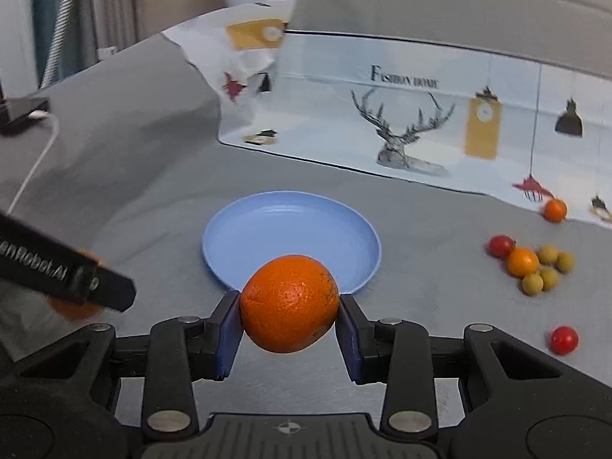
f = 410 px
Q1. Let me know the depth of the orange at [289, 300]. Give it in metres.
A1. Approximately 0.12 m.

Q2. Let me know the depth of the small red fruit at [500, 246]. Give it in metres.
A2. Approximately 0.46 m.

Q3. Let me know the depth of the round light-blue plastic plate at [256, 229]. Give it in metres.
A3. Approximately 0.49 m.

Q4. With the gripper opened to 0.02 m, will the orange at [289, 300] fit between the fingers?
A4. no

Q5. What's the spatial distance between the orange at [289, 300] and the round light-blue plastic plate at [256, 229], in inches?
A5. Around 15 in.

